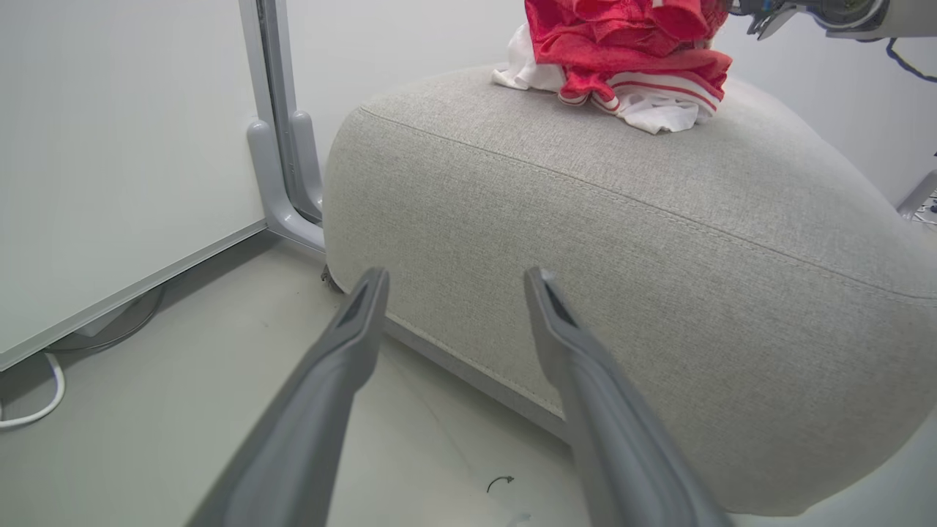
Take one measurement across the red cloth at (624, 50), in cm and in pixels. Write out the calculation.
Real span ≈ 15.4 cm
Edge pixels: (534, 50), (711, 50)
Span in pixels = 711 - 534 = 177 px
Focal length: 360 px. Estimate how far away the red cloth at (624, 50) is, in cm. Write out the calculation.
Depth = focal length · real span / span in pixels = 360 · 15.4 / 177 = 31.3 cm
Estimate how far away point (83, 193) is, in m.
0.38
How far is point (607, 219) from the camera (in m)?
0.26
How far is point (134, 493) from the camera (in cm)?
34.1
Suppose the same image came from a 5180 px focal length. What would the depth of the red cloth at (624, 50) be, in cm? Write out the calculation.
Depth = focal length · real span / span in pixels = 5180 · 15.4 / 177 = 450.7 cm
